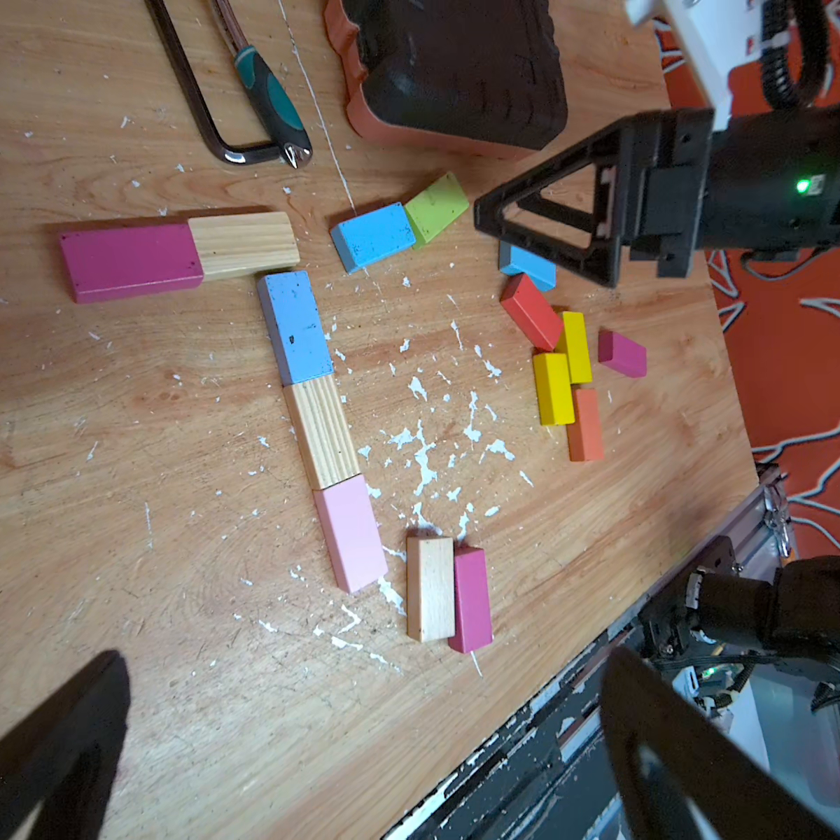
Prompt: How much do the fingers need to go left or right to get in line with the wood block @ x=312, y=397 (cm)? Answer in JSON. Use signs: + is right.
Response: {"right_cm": -3.0}

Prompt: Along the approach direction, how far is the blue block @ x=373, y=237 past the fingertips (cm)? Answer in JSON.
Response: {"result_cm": 26.6}

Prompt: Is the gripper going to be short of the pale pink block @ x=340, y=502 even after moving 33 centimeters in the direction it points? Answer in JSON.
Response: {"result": false}

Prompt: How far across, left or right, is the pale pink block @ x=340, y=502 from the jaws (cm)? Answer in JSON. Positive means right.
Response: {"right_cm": -1.4}

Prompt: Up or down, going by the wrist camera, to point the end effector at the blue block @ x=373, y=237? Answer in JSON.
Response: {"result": "up"}

